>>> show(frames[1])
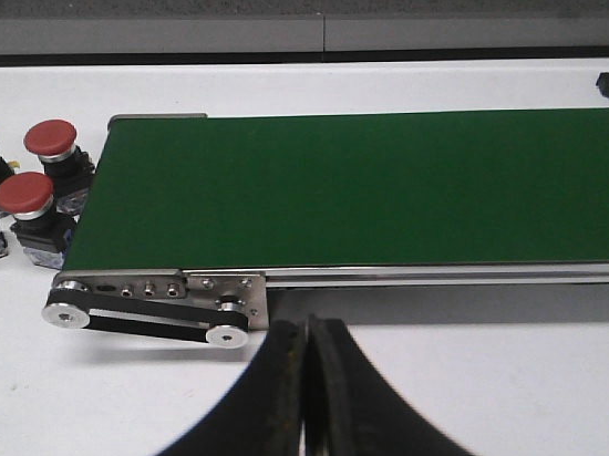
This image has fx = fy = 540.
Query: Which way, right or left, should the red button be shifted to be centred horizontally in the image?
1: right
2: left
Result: 1
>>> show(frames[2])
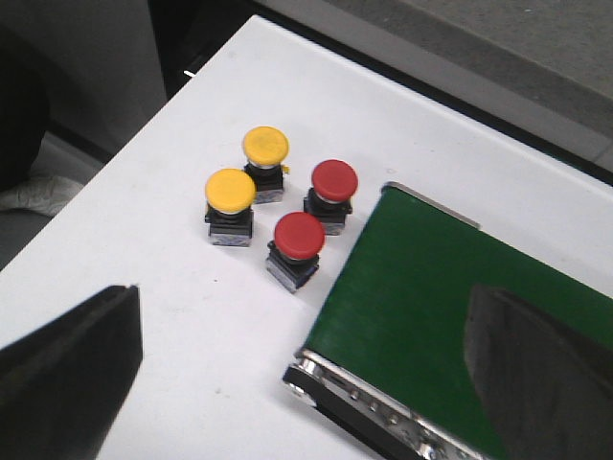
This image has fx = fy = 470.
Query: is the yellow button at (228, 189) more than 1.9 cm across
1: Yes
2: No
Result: 1
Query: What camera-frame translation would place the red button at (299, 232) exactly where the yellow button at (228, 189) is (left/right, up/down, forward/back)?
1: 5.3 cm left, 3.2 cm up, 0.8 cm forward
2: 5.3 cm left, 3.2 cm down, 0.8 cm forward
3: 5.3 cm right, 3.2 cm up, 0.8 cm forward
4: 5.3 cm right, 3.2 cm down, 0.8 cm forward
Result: 1
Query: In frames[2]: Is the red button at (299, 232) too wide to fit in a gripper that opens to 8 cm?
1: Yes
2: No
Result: 2
